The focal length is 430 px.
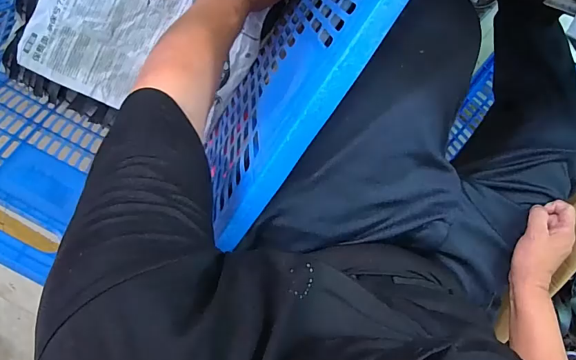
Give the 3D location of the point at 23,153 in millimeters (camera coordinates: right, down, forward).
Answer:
(-399, -31, 550)

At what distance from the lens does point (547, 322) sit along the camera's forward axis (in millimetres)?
433

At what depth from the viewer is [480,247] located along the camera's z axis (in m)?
0.474

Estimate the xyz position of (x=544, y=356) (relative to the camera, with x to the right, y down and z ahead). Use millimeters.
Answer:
(296, 218, 405)

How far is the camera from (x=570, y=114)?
1.586ft

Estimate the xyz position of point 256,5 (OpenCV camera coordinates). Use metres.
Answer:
(-0.045, -0.235, 0.542)

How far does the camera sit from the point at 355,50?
328 millimetres

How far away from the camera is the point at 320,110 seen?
35.6 centimetres

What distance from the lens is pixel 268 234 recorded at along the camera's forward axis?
420mm

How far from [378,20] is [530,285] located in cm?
37.5

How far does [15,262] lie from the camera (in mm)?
423

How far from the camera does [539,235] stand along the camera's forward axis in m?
0.453

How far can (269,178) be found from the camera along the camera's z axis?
39.0 centimetres
